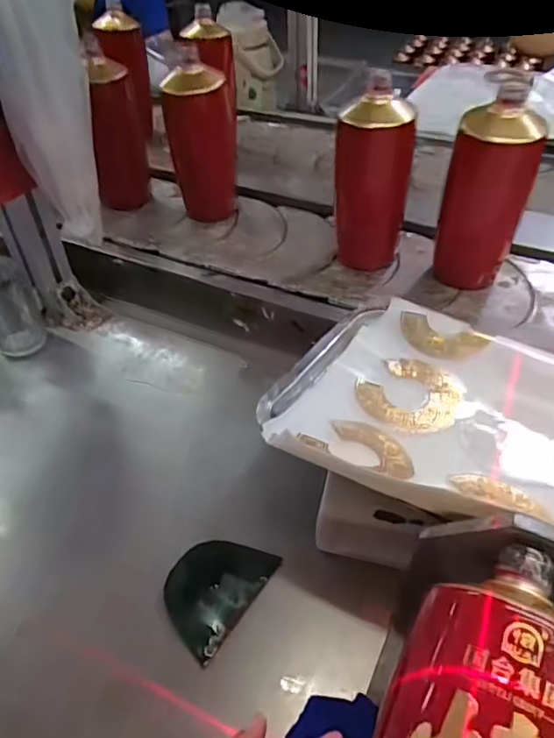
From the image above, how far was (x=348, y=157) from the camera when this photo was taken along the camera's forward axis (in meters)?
0.548

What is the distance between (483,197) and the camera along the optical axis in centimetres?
53.4

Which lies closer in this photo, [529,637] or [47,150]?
[529,637]

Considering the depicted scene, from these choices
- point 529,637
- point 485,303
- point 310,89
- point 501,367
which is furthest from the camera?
point 310,89

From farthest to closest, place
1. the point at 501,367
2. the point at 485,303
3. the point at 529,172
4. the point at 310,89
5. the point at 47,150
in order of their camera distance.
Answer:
the point at 310,89, the point at 485,303, the point at 529,172, the point at 501,367, the point at 47,150

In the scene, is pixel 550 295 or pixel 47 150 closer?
pixel 47 150

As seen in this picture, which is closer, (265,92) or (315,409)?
(315,409)

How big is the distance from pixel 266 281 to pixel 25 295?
25.3 centimetres

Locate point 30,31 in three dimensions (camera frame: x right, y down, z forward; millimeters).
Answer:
(-174, -238, 377)

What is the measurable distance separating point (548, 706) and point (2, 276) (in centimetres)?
53.6

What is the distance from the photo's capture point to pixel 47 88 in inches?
15.37

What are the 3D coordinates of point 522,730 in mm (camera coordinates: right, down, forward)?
(88, 130, 192)

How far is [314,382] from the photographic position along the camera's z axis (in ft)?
1.468

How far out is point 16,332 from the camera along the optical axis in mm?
557

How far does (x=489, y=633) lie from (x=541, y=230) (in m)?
0.573

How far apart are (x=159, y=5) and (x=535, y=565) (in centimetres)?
200.3

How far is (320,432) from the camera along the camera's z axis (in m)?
0.404

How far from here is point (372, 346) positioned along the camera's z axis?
0.483 meters

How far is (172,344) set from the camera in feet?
1.913

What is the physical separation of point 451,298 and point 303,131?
1.673ft

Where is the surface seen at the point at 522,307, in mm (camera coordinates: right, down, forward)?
(259, -65, 564)

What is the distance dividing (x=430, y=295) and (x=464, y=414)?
0.653 feet

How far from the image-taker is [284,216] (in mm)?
722
